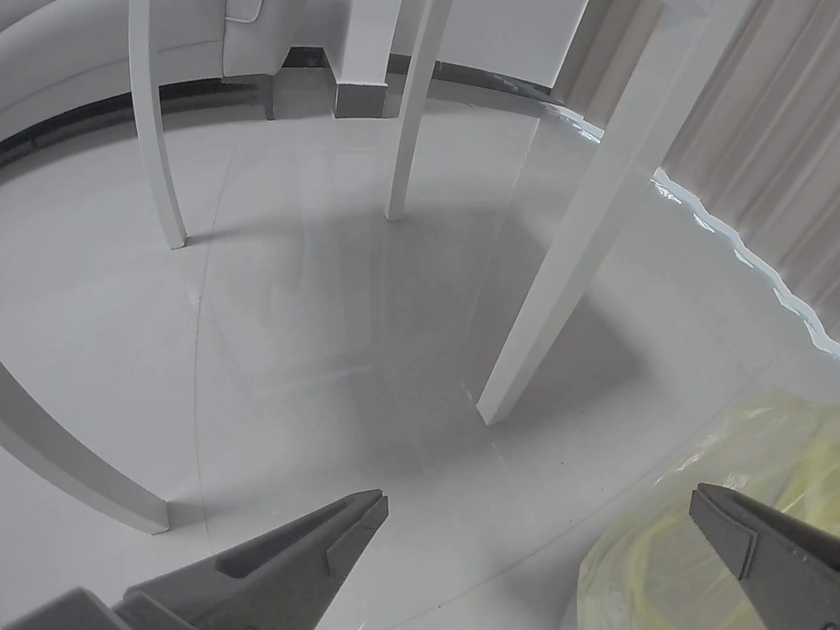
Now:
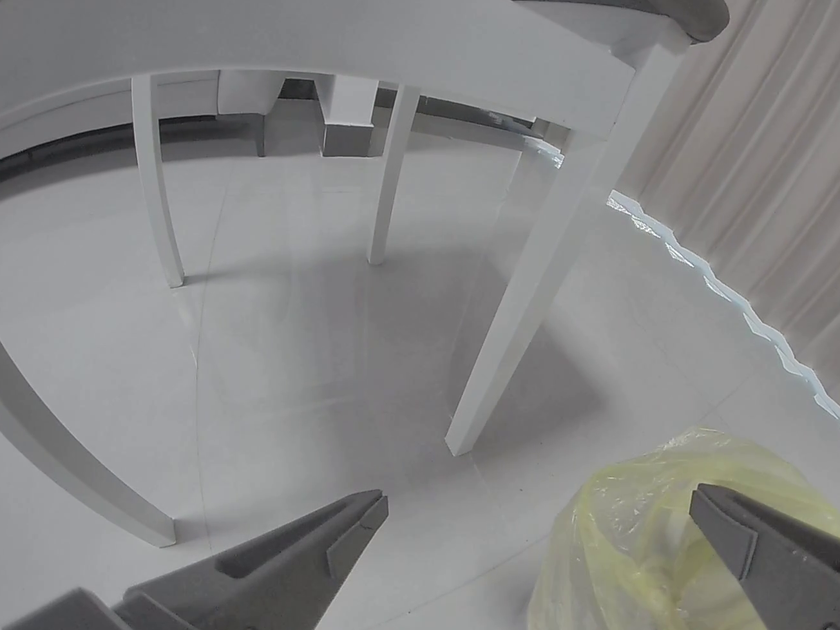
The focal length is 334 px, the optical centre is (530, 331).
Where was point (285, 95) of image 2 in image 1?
[292, 62]
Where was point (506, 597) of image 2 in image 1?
[549, 587]
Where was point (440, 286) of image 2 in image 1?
[465, 244]
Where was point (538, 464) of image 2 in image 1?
[579, 436]
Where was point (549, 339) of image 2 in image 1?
[587, 301]
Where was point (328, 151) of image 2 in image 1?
[340, 111]
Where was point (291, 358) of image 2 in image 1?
[301, 319]
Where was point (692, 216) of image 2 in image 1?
[720, 183]
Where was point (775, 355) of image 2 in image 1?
[805, 330]
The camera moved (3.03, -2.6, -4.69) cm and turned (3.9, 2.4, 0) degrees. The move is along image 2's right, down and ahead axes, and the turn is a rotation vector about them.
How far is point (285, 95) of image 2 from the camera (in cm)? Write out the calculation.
Match in image 1: (292, 62)
Lens distortion: too large to triangulate
Estimated depth ≈ 104.4 cm
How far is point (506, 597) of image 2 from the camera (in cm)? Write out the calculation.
Match in image 1: (549, 587)
Lens distortion: too large to triangulate
Estimated depth ≈ 28.0 cm
